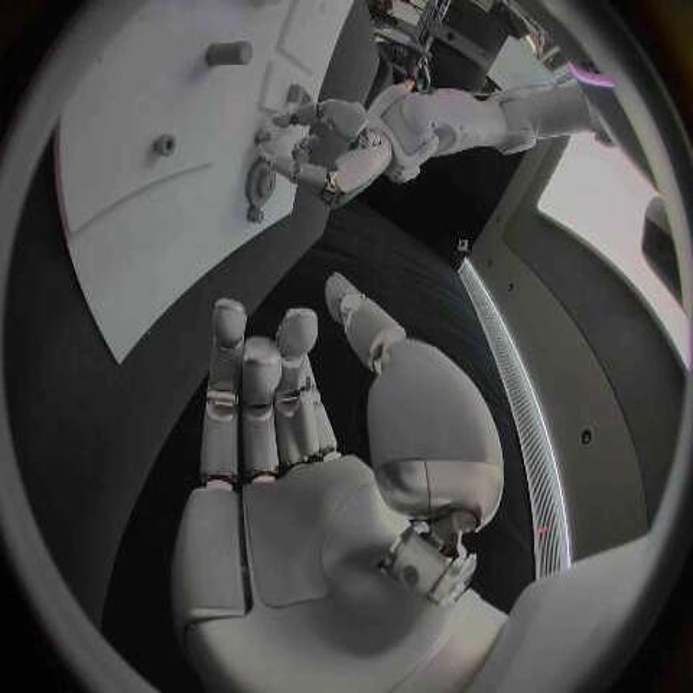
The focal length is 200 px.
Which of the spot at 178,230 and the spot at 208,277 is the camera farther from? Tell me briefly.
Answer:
The spot at 208,277, by depth.
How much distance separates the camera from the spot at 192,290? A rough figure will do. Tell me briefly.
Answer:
Somewhere near 211 mm.
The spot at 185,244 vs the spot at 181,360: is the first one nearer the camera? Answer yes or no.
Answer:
Yes.
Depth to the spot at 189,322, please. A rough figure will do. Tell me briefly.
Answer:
224 mm, roughly.
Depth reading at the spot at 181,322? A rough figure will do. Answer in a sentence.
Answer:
It's 206 mm away.
